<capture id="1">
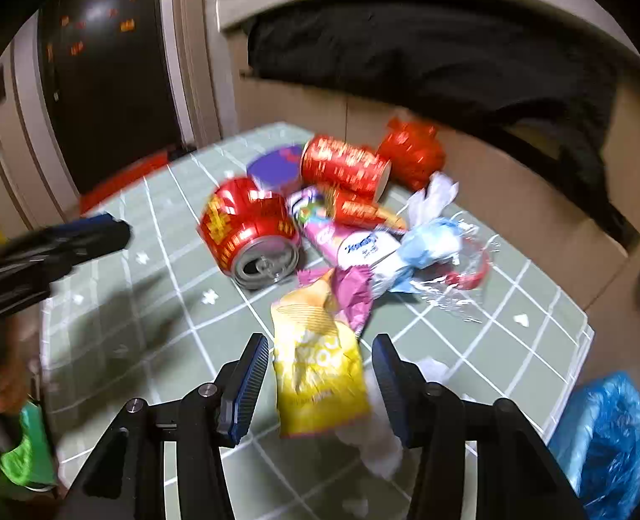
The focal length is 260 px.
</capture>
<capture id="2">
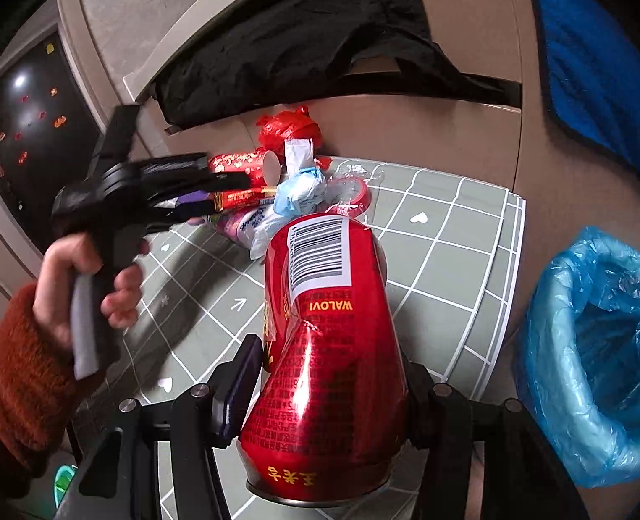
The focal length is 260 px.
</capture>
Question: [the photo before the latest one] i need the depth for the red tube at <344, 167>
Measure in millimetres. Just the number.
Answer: 246

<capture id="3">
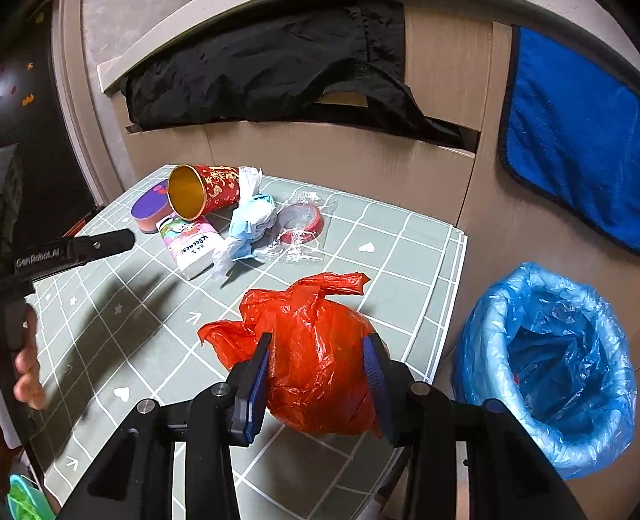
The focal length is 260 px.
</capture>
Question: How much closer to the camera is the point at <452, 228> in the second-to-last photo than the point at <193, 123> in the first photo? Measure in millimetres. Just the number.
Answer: 469

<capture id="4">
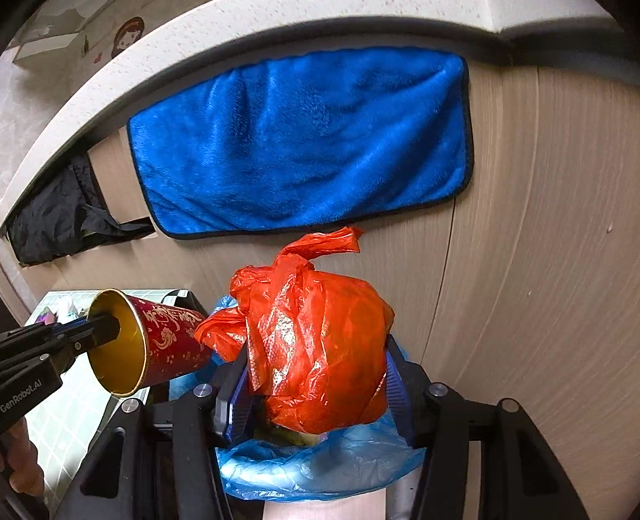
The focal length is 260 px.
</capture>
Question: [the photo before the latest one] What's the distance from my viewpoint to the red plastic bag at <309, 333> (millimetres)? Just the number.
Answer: 105

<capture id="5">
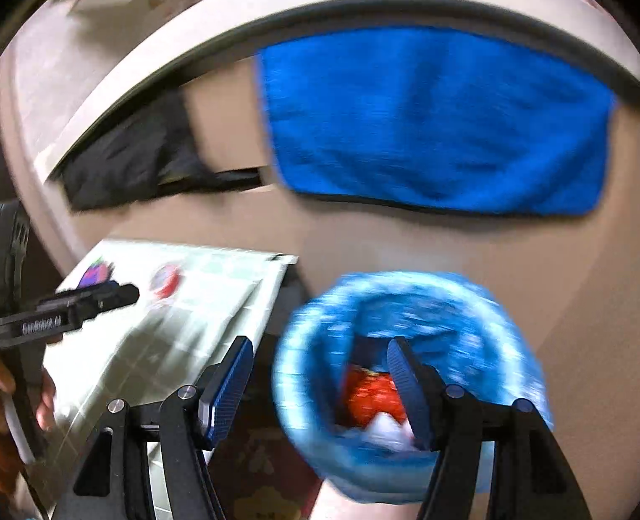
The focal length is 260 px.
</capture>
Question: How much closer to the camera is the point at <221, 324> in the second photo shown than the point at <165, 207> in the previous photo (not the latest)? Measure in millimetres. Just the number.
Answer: 58

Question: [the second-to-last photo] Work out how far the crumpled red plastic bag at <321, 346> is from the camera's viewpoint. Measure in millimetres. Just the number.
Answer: 89

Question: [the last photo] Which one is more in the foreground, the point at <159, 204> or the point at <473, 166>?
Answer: point at <473, 166>

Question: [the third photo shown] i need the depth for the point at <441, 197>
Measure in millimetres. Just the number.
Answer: 273

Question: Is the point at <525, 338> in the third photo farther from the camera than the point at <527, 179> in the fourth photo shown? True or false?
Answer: true

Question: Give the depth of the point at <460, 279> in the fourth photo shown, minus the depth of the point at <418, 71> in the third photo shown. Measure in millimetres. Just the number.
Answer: 100

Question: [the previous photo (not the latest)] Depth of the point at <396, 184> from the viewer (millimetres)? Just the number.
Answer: 224

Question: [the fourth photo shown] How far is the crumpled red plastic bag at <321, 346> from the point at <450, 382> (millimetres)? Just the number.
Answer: 403

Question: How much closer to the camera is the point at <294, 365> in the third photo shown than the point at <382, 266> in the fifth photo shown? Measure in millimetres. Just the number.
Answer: 205

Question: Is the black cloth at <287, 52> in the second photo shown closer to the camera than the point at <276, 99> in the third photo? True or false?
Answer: true

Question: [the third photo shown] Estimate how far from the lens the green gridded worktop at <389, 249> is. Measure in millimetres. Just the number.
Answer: 243

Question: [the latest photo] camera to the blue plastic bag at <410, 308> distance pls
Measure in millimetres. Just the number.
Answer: 281

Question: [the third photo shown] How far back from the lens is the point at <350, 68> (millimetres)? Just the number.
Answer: 219

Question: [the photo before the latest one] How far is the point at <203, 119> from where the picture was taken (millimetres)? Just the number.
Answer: 199

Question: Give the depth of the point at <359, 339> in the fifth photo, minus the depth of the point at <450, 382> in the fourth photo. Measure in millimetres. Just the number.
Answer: -88

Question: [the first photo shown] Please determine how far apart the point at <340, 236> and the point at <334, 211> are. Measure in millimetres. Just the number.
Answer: 26

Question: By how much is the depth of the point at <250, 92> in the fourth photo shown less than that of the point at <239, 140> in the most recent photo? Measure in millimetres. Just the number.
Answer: 68

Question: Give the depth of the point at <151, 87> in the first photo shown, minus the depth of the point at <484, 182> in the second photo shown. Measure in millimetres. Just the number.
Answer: 1017

